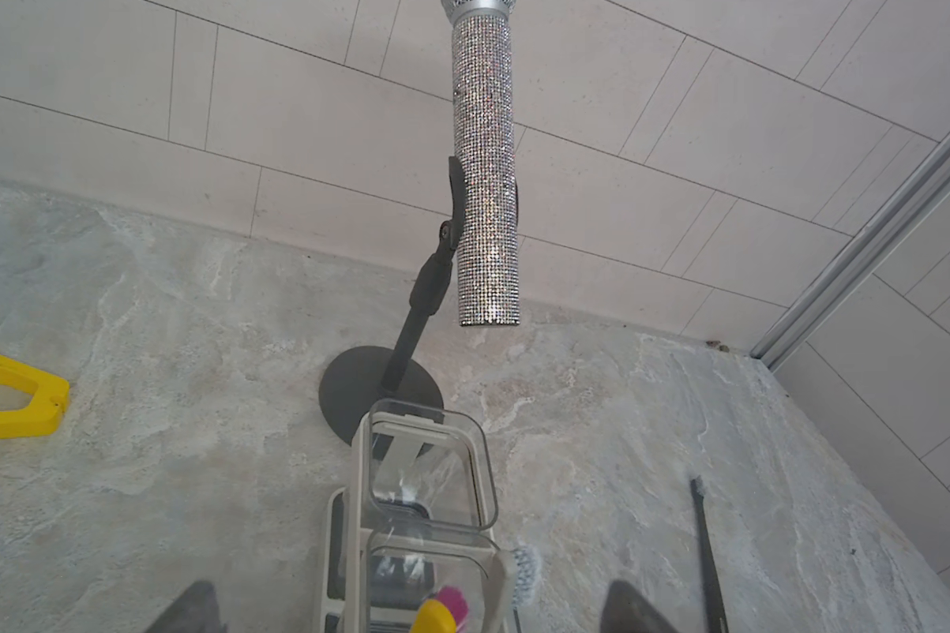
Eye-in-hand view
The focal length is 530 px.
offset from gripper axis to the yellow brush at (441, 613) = 0.9 centimeters right, 6.8 centimeters down
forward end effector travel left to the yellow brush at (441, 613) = 4.2 centimeters
